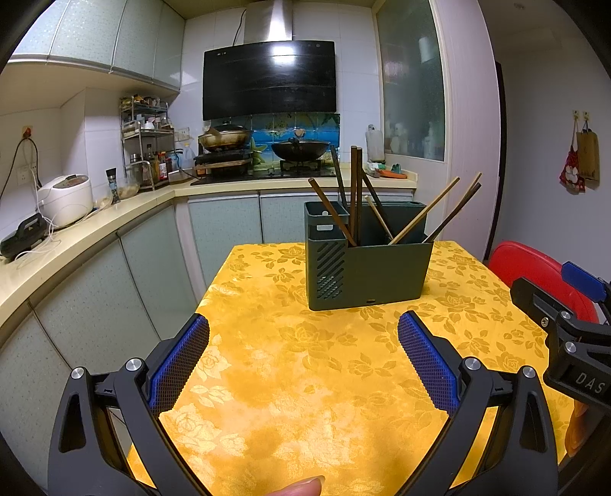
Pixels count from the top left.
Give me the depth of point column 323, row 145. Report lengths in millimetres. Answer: 1147 millimeters.
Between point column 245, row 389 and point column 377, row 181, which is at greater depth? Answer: Point column 377, row 181.
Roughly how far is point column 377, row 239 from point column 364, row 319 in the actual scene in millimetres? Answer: 132 millimeters.
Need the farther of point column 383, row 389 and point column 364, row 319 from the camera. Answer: Point column 364, row 319.
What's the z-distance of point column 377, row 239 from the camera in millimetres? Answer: 374 millimeters.
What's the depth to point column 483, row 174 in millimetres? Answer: 734 millimeters.
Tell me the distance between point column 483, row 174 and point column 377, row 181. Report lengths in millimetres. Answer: 502 millimeters.
